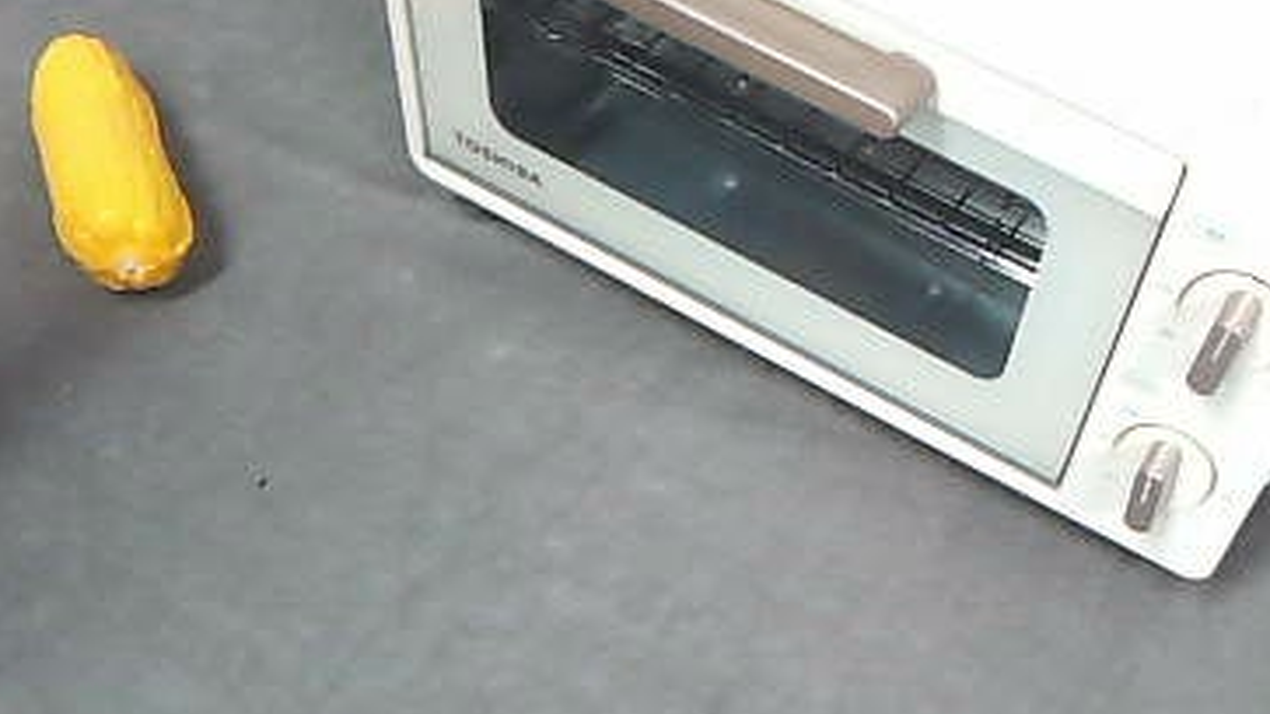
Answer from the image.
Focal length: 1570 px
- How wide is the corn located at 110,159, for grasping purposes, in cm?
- Approx. 4.9cm
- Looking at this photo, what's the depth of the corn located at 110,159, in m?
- Approx. 0.616m
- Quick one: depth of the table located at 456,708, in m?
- Approx. 0.551m
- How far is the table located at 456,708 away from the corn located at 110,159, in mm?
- Approx. 265mm
